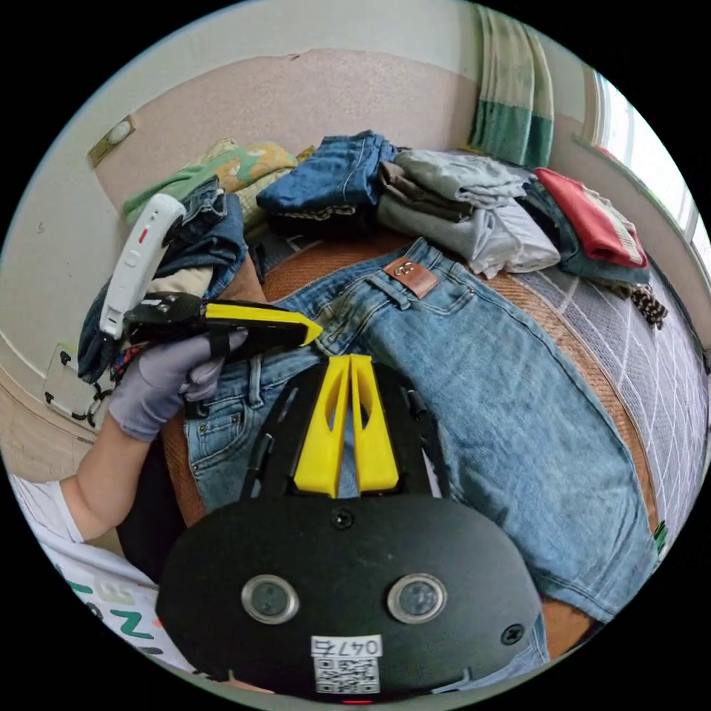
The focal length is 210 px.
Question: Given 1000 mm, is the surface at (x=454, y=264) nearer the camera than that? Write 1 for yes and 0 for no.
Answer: 1

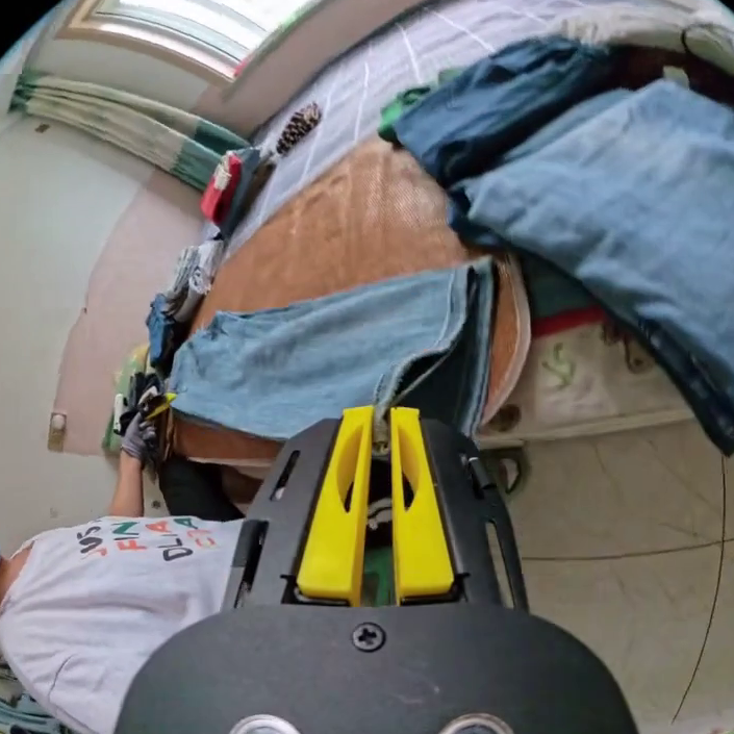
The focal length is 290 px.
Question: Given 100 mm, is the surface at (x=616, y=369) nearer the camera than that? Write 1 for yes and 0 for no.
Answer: 0

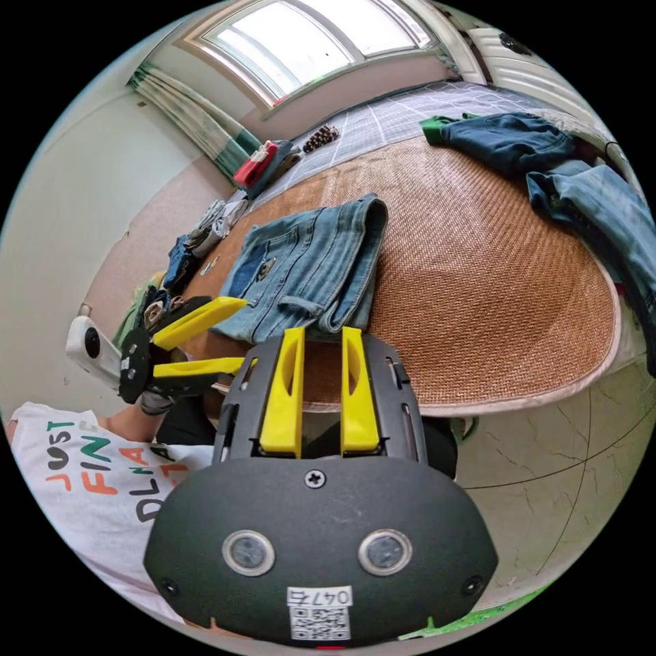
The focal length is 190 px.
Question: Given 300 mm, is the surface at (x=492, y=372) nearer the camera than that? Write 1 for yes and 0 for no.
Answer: 1

